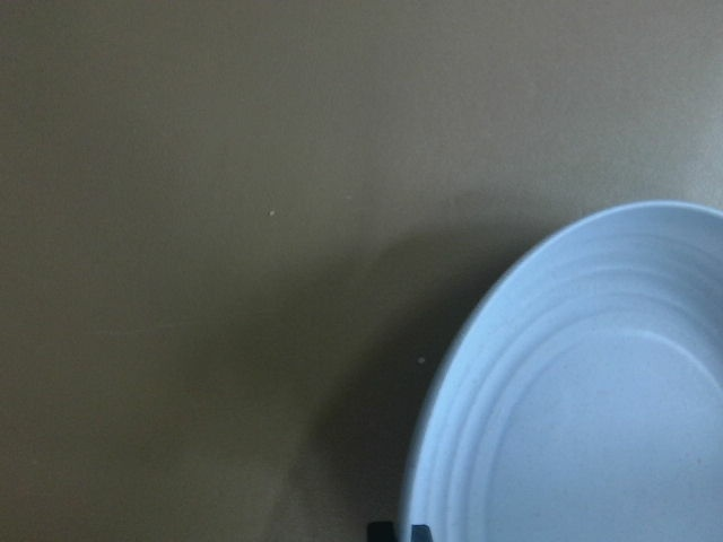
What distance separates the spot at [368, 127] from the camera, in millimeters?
Maybe 177 millimeters.

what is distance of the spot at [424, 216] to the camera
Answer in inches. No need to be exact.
7 inches, roughly.

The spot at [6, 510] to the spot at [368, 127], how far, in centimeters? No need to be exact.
Best guess: 16 centimeters.

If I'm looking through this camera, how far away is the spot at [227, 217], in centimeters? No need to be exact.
Estimated at 16 centimeters.

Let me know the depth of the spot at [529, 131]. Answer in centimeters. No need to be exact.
Approximately 19 centimeters.

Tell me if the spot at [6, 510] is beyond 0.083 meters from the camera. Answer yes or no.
Yes

